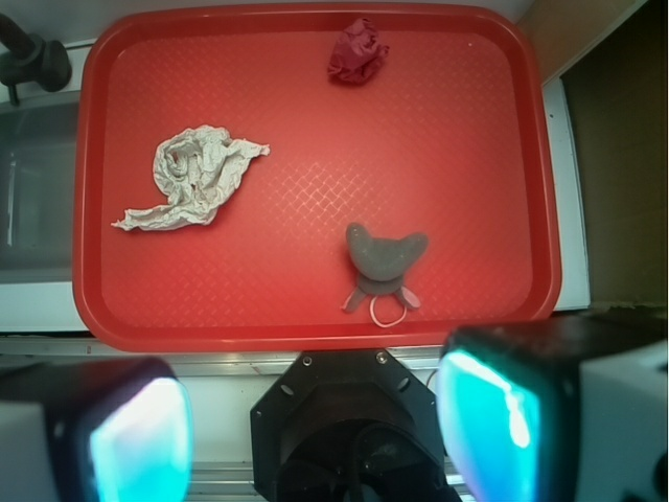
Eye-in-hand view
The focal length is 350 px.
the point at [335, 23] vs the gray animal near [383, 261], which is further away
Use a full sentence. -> Depth comparison of the point at [335, 23] and the gray animal near [383, 261]: the farther is the point at [335, 23].
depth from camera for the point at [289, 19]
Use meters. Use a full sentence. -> Relative to the camera, the point at [289, 19] sits at a depth of 0.306 m.
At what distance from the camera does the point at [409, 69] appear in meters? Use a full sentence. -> The estimated depth of the point at [409, 69] from the camera is 0.313 m.
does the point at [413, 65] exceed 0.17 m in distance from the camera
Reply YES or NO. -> YES
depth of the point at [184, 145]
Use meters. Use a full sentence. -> The distance between the lens and the point at [184, 145] is 0.286 m.
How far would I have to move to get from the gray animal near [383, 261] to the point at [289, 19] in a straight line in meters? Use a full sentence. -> The actual distance between the gray animal near [383, 261] and the point at [289, 19] is close to 0.240 m.
